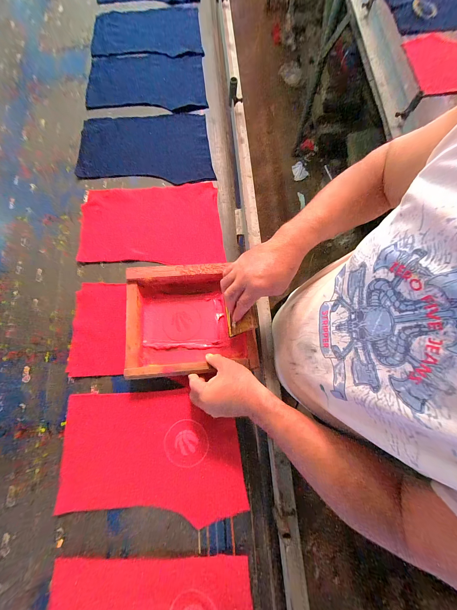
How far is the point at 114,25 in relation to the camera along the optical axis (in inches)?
28.14

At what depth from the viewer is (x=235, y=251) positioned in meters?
0.528

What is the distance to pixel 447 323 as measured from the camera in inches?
7.16

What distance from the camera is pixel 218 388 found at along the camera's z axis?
35.1 cm

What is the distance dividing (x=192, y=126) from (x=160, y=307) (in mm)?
528

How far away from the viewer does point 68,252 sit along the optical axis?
0.515m

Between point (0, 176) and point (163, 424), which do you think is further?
point (0, 176)

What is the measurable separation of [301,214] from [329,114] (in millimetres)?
1633

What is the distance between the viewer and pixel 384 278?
23.9 centimetres

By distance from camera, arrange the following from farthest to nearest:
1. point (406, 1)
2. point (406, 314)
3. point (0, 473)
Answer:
1. point (406, 1)
2. point (0, 473)
3. point (406, 314)

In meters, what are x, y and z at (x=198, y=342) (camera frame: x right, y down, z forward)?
(-0.066, 0.082, 0.462)

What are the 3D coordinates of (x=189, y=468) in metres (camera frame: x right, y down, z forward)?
(-0.075, 0.317, 0.411)

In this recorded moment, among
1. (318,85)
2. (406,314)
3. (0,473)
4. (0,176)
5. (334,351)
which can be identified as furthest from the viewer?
(318,85)

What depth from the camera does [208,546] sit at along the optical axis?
1.270 ft

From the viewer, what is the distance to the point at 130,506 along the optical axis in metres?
0.404

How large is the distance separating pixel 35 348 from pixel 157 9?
3.785 ft

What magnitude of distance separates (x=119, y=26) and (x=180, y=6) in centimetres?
21.8

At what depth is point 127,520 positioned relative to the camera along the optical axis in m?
0.397

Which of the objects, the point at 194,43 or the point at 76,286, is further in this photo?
the point at 194,43

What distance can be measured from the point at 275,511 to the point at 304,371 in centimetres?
28.4

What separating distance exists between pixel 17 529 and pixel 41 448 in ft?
0.442

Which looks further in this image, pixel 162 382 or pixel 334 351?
pixel 162 382

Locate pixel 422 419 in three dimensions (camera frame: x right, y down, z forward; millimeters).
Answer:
(172, 102, 188)
